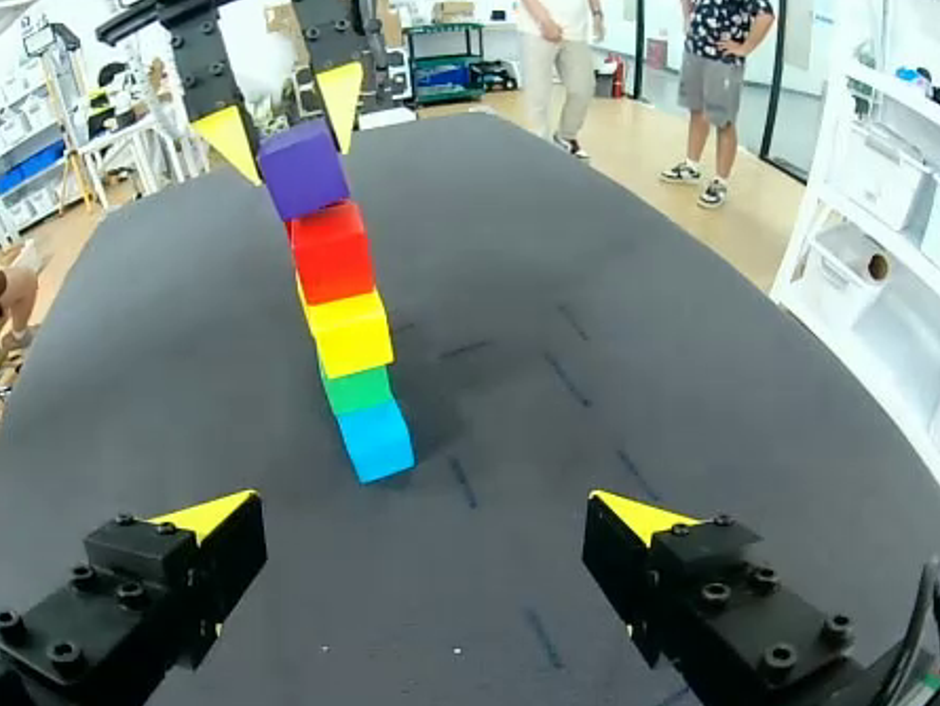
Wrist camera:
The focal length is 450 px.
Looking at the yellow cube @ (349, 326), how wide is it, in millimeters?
Around 30 mm, I'd say.
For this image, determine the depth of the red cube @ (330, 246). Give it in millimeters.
Close to 170 mm.
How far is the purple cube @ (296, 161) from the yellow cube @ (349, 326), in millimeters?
It's about 69 mm.
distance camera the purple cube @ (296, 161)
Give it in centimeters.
It's roughly 15.5 cm from the lens.
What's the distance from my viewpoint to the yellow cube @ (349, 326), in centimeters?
Looks like 17.8 cm.
